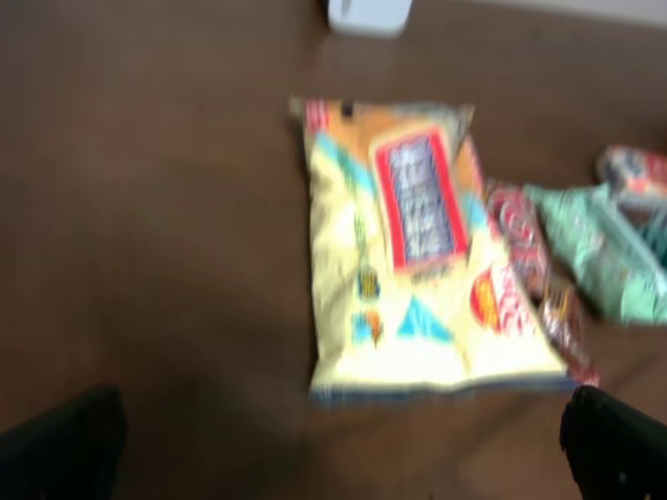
Distance of the point at column 449, row 292 relative to the point at column 538, row 410 (inches)?

3.5 inches

How far into the scene is the point at column 284, row 431, counting from the camera (inches)?

8.1 inches

Next, the distance between the point at column 221, row 404 and the point at column 320, row 118. Measure in inches.

7.1 inches

For this image, is the camera closer to the point at column 434, row 403 or not, when compared with the point at column 320, row 118? Write 1 for yes and 0 for no.

1

For this image, determine the depth of the point at column 538, row 410. Measure in inches.

9.6 inches

Would you say the point at column 221, row 404 sits under 5 inches away from the camera? Write 1 for yes and 0 for no.

0

Quick one: depth of the point at column 449, row 292 (inches)?

8.9 inches

